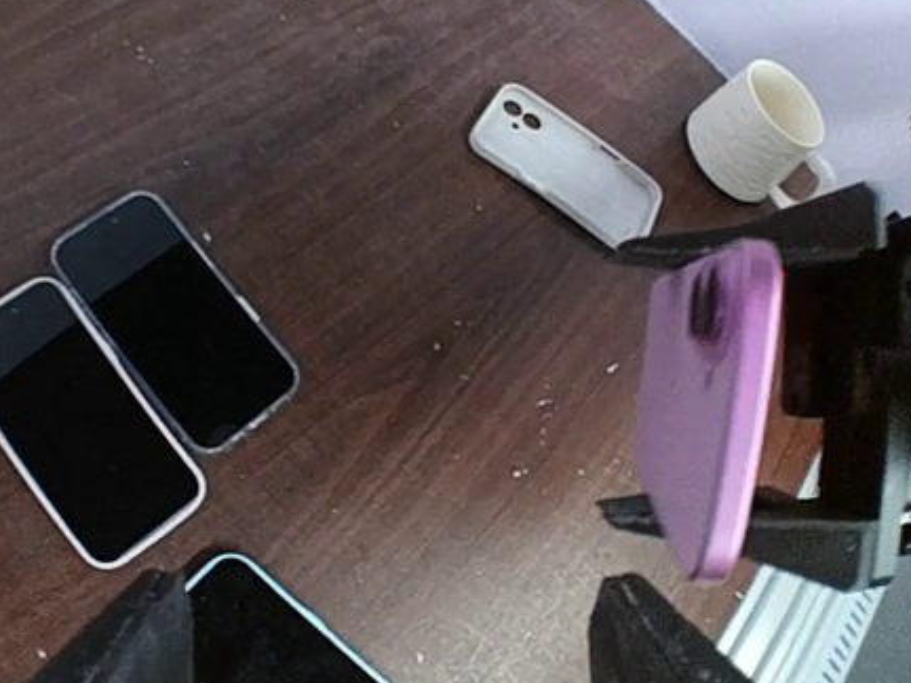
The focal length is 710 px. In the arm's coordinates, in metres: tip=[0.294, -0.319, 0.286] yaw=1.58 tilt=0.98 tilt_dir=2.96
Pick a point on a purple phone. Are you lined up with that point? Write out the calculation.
Purple phone: at (715, 310)
Spot straight below the gripper: (243, 618)
Gap right in the image ≈ 0.071 m
Gap up in the image ≈ 0.057 m
Image right, in the arm's axes = (cos(yaw), sin(yaw)) = (cos(1.58), sin(1.58)) = (-0.009, 1.000)
Image up, in the arm's axes = (-sin(yaw), cos(yaw)) = (-1.000, -0.009)
Move = gap right · image right + gap up · image up = 0.071 · (-0.009, 1.000) + 0.057 · (-1.000, -0.009) = (-0.058, 0.070) m
Target = tip + move = (0.294, -0.319) + (-0.058, 0.070) = (0.236, -0.249) m
Distance to move = √((-0.058)² + 0.070²) = 0.091 m
Lined up (within 0.02 m)? 0.091 ≥ 0.02, so no
